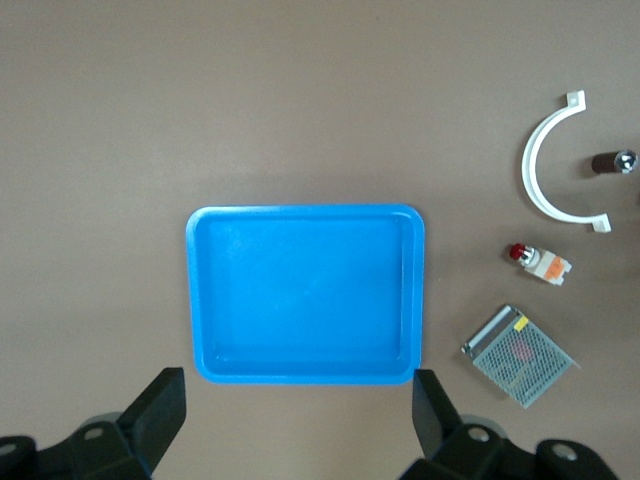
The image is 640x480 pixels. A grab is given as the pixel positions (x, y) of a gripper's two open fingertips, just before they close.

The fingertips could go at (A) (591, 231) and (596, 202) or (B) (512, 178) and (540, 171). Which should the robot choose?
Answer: B

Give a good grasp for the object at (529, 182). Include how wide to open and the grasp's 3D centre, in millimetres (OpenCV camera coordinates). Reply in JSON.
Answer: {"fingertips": [[515, 186], [539, 179]], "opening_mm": 35, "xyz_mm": [291, -87, 548]}

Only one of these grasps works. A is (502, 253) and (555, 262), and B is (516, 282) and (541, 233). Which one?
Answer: B

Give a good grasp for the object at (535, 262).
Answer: [[525, 278], [546, 243]]

